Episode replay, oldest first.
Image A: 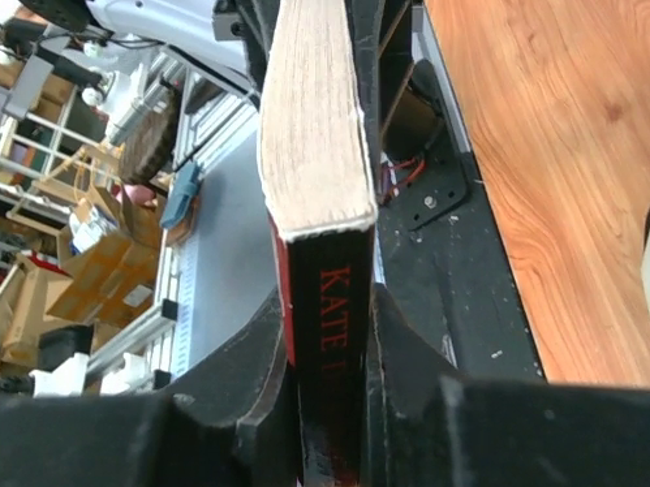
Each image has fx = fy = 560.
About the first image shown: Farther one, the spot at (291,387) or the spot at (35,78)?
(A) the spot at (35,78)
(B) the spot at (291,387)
(A)
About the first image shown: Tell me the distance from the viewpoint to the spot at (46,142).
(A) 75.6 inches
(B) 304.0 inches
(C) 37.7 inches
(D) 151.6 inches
(D)
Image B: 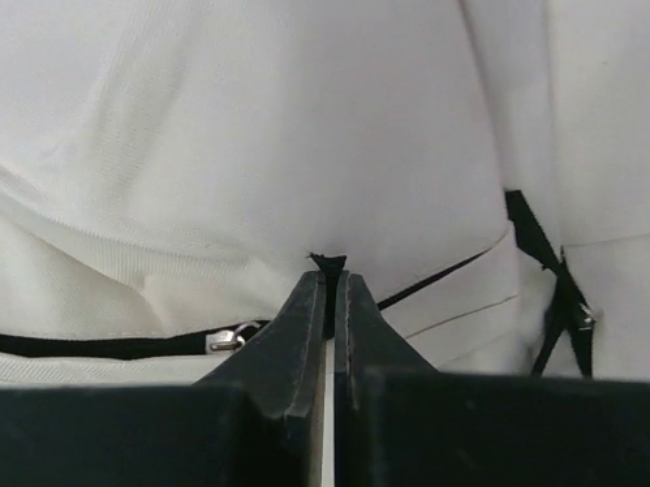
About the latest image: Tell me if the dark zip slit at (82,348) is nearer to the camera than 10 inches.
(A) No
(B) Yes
(B)
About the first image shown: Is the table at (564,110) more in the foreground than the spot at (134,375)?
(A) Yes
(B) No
(A)
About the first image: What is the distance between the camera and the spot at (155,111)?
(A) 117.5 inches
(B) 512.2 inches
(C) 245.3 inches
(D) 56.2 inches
(D)
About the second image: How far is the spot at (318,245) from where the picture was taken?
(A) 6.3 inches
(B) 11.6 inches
(A)
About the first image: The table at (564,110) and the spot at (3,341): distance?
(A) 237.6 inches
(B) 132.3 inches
(B)
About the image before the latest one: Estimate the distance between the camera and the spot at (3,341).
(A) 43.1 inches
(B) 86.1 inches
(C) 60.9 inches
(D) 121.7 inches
(D)
